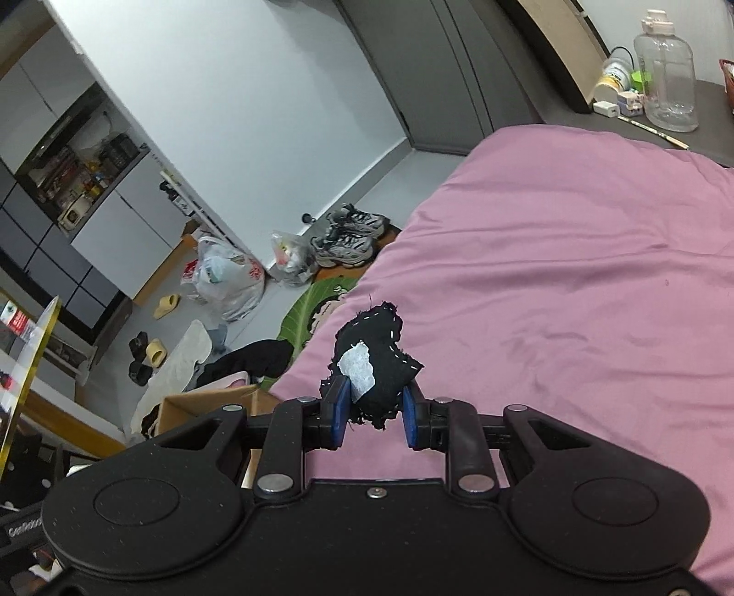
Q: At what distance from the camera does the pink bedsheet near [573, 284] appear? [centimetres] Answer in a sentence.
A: The distance from the camera to the pink bedsheet near [573, 284] is 30.3 cm.
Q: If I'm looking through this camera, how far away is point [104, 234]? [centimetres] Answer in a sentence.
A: Along the camera's viewing axis, point [104, 234] is 169.1 cm out.
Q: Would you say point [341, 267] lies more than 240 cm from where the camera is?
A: nope
